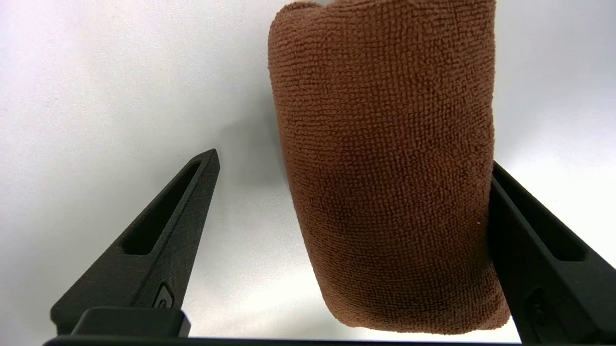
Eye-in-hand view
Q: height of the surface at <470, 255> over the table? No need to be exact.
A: 0.07 m
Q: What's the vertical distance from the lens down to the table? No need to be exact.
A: 0.14 m
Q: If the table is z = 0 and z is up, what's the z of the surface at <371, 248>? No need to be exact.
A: 0.07 m
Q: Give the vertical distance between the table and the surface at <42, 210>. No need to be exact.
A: 0.00 m
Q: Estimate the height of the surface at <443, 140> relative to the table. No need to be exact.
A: 0.07 m
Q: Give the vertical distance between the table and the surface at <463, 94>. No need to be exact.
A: 0.07 m
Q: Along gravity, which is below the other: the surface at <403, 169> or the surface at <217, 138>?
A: The surface at <217, 138>
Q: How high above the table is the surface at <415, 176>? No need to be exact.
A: 0.07 m
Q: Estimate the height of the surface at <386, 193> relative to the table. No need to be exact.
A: 0.07 m
